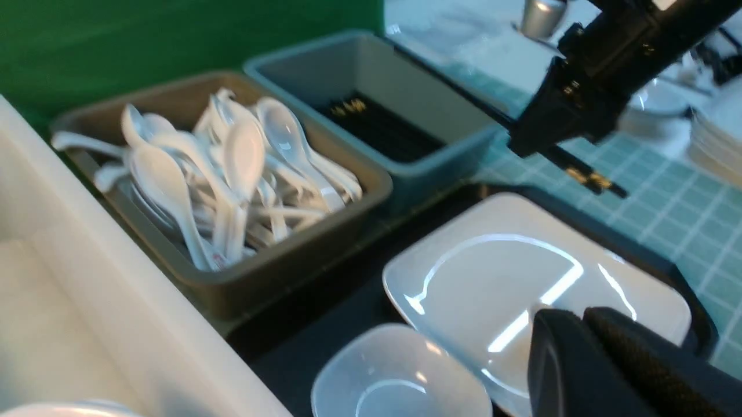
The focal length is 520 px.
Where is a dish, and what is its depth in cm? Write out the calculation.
Position in the image: (392, 377)
Edge pixels: (322, 370), (467, 370)
Apparent span = 467 - 322 = 145 px
True span ≈ 11.8 cm
Distance from the camera = focal length · true span / apparent span = 520 · 11.8 / 145 = 42.3 cm
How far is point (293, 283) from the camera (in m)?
0.52
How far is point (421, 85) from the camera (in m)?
0.76
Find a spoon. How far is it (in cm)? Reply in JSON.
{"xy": [284, 134], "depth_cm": 57.1}
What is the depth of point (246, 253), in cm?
49.2
